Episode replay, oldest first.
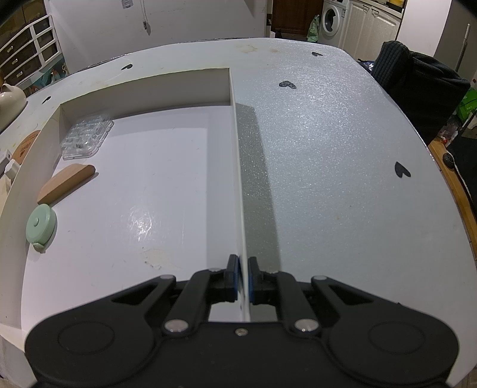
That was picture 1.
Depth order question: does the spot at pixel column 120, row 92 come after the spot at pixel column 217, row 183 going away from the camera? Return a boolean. true
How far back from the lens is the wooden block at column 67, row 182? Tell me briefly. About 7.7 in.
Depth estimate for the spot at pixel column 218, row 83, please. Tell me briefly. Maybe 9.9 in.
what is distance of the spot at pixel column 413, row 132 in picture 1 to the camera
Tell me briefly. Depth: 10.5 in.
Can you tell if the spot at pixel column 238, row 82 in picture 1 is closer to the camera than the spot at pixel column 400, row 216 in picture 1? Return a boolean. false
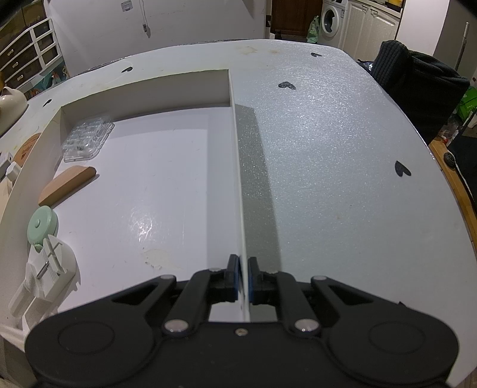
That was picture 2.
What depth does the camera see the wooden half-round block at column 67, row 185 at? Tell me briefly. Roughly 7.8 in.
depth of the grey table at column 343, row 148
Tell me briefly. Close to 9.3 in.
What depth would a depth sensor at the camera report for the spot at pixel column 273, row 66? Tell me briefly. 13.6 in from the camera.
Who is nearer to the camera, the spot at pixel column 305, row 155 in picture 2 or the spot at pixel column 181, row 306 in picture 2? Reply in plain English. Should be the spot at pixel column 181, row 306 in picture 2.
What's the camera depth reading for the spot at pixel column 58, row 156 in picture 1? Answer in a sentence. I'd say 9.3 in.
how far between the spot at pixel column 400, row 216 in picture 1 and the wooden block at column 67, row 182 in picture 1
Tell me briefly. roughly 14.6 in
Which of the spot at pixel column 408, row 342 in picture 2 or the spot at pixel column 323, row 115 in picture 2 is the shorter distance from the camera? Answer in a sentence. The closer one is the spot at pixel column 408, row 342 in picture 2.
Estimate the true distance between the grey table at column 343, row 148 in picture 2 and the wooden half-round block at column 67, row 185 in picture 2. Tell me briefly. Approximately 12.9 in.
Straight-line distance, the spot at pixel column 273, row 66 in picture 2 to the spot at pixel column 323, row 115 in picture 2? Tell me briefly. About 6.5 in apart.
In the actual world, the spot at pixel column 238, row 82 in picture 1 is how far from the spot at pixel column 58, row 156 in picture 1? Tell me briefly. Straight line: 11.7 in.
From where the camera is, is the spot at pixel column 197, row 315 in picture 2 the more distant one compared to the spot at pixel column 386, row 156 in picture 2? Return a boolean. false
